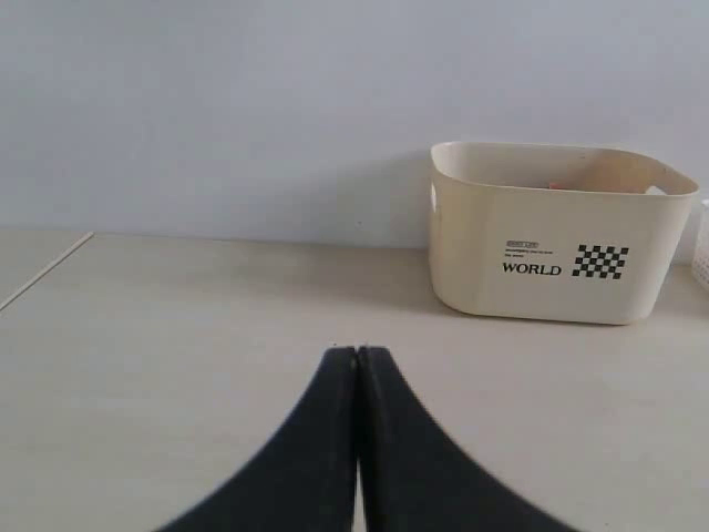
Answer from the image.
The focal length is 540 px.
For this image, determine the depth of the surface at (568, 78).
612mm
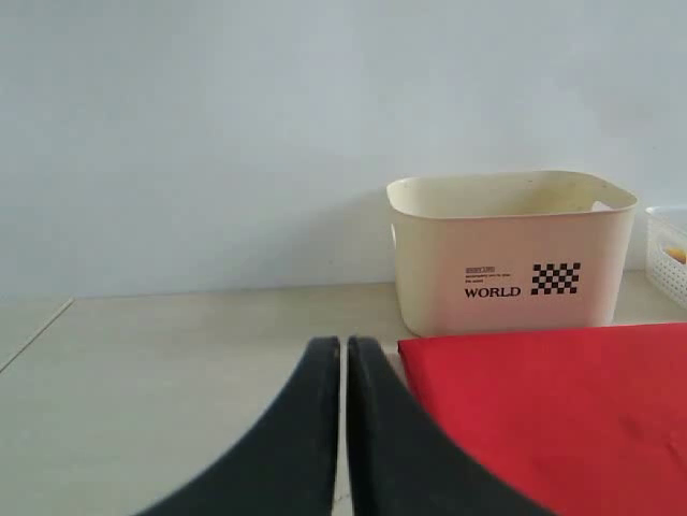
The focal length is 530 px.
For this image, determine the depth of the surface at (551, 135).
653mm
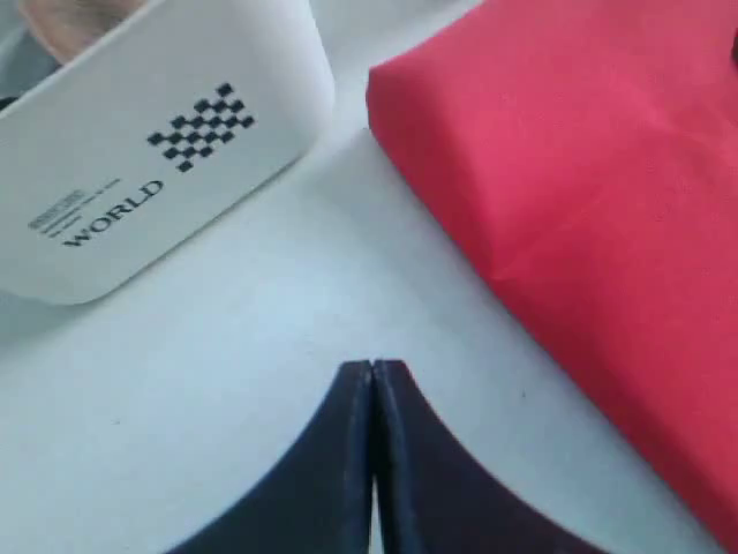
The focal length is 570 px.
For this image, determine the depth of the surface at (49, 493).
318mm
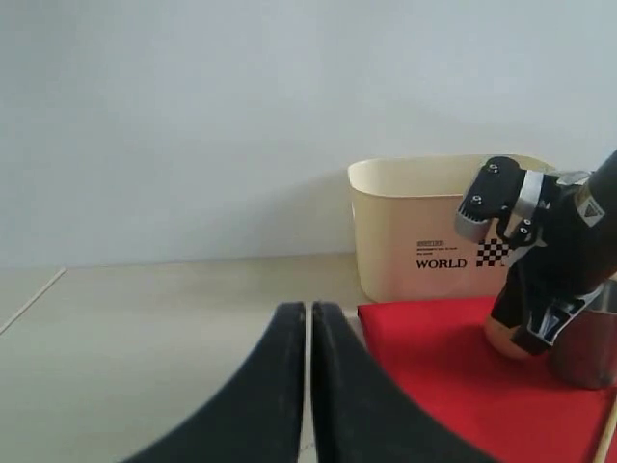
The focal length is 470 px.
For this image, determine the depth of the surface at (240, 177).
680mm
